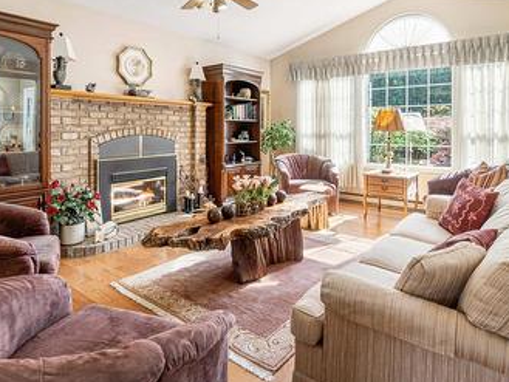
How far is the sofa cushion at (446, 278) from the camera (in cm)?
130.8
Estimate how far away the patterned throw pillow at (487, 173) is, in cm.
330.9
